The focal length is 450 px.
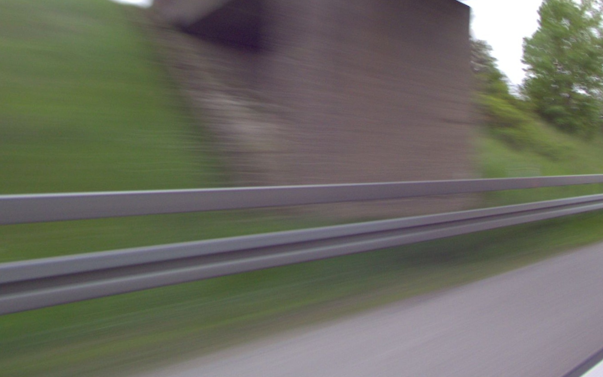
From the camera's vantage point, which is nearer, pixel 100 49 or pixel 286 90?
pixel 286 90

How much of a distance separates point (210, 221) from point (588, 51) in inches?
1035

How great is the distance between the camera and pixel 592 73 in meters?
25.9

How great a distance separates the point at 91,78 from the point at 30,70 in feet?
3.60

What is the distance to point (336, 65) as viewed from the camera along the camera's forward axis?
812 cm

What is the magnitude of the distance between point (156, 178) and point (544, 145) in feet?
57.1

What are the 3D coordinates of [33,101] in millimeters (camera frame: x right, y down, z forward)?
(-4337, -1372, 7625)

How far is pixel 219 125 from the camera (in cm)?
1088

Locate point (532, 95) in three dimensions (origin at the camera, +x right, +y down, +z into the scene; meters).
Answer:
(14.42, -5.53, 26.28)

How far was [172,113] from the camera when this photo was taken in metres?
9.87

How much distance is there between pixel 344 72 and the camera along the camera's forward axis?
8247 millimetres

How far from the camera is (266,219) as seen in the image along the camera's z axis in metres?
8.12

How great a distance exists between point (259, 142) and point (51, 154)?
4447 millimetres

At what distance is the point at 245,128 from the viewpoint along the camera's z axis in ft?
36.3

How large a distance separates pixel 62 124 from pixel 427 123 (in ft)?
23.5

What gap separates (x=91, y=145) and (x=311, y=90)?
3757 millimetres

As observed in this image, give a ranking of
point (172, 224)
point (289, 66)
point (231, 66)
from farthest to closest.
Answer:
point (231, 66), point (289, 66), point (172, 224)

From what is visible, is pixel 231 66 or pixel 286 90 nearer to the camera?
pixel 286 90

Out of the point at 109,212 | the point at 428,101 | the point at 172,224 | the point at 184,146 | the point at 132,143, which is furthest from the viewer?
the point at 428,101

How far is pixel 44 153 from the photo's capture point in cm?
730

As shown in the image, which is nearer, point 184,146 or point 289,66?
point 289,66

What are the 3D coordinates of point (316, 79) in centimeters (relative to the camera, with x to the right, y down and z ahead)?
(27, -189, 789)

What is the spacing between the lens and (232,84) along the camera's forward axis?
13424 millimetres
